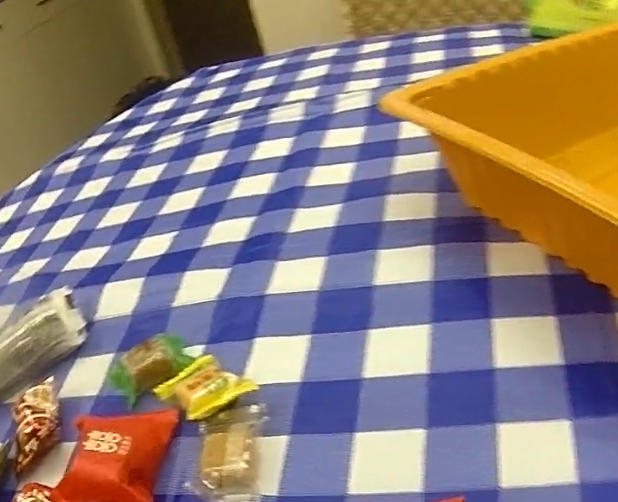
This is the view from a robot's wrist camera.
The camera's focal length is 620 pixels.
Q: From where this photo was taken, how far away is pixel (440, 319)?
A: 27.2 centimeters
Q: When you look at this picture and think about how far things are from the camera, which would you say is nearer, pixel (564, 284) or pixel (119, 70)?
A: Pixel (564, 284)
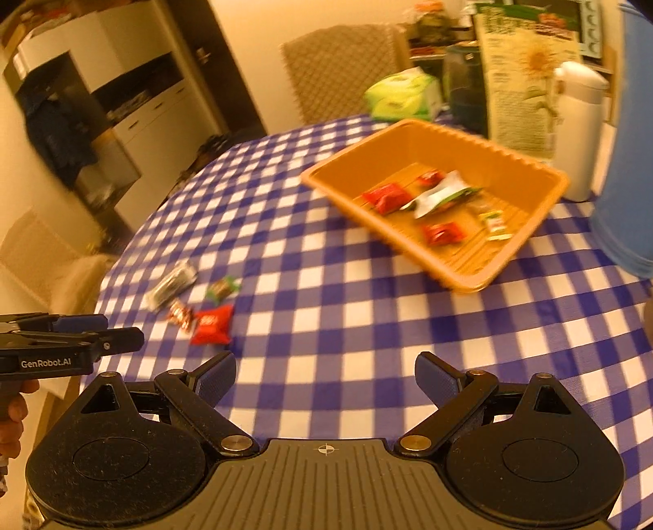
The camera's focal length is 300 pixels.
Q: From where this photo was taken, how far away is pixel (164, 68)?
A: 220.0 centimeters
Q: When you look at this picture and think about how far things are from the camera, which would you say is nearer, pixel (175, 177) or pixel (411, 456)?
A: Pixel (411, 456)
